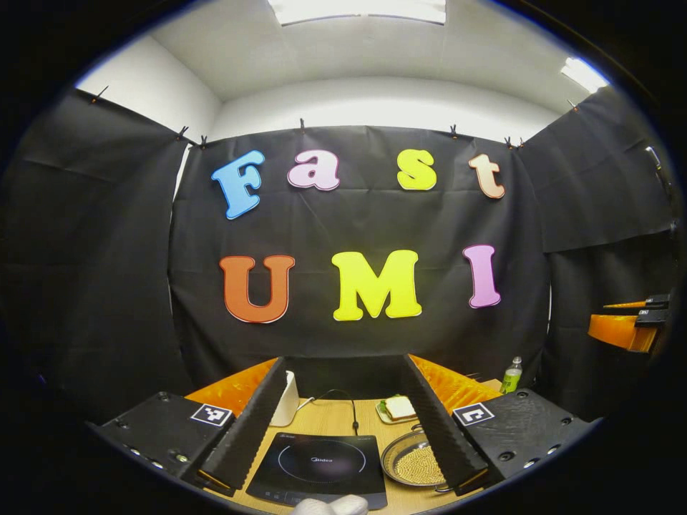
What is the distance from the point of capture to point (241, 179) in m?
0.943

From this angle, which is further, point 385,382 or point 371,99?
point 371,99

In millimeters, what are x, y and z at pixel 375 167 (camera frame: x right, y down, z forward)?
(143, -470, 964)

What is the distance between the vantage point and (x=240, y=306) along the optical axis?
2.789 ft

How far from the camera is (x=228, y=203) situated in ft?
3.024

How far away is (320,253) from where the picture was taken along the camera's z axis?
3.002ft

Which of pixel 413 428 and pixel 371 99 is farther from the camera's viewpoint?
pixel 371 99

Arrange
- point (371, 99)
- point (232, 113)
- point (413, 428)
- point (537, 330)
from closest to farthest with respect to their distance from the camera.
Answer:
point (413, 428) → point (537, 330) → point (371, 99) → point (232, 113)

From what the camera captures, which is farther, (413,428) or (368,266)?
(368,266)

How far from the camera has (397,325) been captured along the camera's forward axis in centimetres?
86.5

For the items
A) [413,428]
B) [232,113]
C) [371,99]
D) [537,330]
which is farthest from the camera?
[232,113]

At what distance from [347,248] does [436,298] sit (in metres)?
0.435

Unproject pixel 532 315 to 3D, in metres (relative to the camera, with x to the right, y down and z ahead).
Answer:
(0.944, 0.328, 0.816)

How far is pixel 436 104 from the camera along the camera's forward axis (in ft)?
3.630

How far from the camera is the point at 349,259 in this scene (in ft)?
2.994

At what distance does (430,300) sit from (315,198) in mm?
684

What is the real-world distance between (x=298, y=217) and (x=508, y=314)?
108.5 cm

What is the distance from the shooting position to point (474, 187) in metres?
0.946

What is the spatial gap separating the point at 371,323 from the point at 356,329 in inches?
2.57

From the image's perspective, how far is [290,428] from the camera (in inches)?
20.78

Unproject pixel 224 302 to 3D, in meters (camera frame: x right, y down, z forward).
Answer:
(-0.499, 0.210, 0.849)

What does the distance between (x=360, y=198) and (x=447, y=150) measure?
1.939ft

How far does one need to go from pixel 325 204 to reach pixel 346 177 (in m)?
0.174
